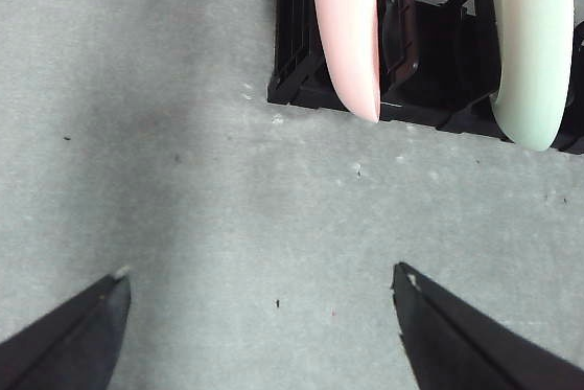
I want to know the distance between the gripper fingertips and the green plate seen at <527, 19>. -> The gap is 251 mm.
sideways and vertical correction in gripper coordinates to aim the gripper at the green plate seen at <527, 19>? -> Go 155 mm right and 53 mm up.
